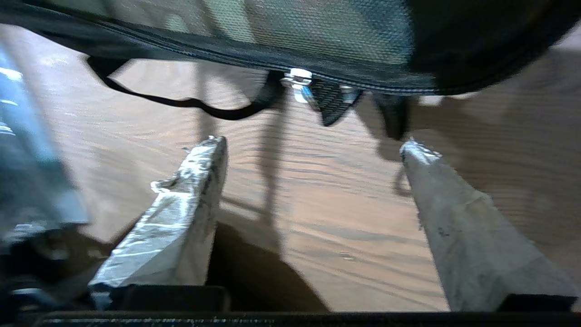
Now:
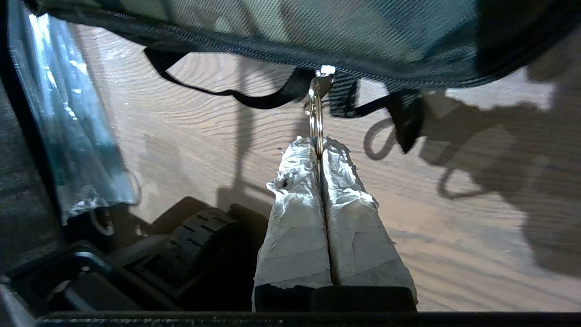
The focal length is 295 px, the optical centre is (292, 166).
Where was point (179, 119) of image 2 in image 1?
[134, 130]
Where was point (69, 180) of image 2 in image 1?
[3, 203]
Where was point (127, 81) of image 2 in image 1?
[70, 89]
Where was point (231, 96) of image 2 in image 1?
[192, 104]
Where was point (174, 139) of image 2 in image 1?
[128, 151]
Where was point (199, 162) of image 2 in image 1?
[159, 175]
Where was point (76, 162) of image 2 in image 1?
[11, 182]
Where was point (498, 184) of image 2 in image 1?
[466, 182]
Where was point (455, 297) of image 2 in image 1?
[430, 294]
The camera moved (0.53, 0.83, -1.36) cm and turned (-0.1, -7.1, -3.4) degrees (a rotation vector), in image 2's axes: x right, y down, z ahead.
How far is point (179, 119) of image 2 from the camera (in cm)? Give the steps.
Same point in image 1: (134, 130)
Lens distortion: small
With the camera's turn undone = (134, 130) rotated by (0.1, 7.1, 3.4) degrees = (181, 124)
Shift in y = 124 - 119 = 5 px, too small to triangulate
Estimated depth ≈ 43.5 cm
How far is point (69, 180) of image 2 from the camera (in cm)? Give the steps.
Same point in image 1: (3, 203)
Lens distortion: small
With the camera's turn undone = (3, 203) rotated by (0.1, 7.1, 3.4) degrees = (66, 184)
Shift in y = 184 - 180 = 4 px, too small to triangulate
Estimated depth ≈ 58.2 cm
